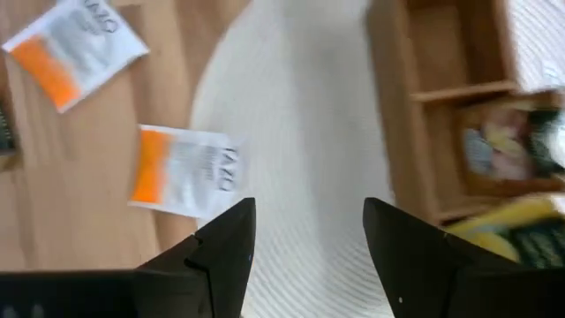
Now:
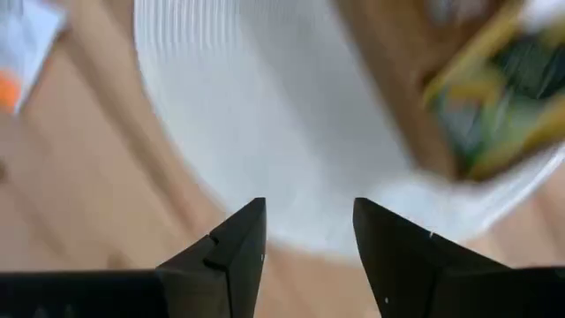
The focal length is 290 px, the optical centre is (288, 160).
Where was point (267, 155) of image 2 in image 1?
[278, 235]
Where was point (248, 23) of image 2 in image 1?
[305, 108]
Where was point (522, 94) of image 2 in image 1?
hidden
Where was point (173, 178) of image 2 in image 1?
[177, 226]
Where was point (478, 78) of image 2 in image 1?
[507, 243]
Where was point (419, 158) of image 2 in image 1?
hidden
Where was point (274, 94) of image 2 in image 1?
[306, 180]
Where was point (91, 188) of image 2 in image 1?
[92, 206]
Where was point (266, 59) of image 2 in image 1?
[309, 146]
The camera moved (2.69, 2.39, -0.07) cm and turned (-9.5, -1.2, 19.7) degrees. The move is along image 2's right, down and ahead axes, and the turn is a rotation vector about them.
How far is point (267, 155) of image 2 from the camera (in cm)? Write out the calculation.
Match in image 1: (278, 235)
Lens distortion: small
Corrected for the turn = (278, 235) rotated by (9.5, 1.2, -19.7) degrees = (301, 184)
Disparity in x = 301 - 267 = 34 px
Pixels from centre = 301 - 288 = 13 px
Depth = (focal length * move right - pixels from centre * move ahead) / disparity = (290 * 2.69 - 13 * (-0.07)) / 34 = (780.1 - (-0.91)) / 34 = 781.01 / 34 = 23.0 cm
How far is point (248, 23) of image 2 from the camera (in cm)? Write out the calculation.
Match in image 1: (305, 108)
Lens distortion: small
Corrected for the turn = (305, 108) rotated by (9.5, 1.2, -19.7) degrees = (284, 53)
Disparity in x = 284 - 248 = 36 px
Pixels from centre = 284 - 288 = -4 px
Depth = (focal length * move right - pixels from centre * move ahead) / disparity = (290 * 2.69 - (-4) * (-0.07)) / 36 = (780.1 - 0.28) / 36 = 779.82 / 36 = 21.7 cm
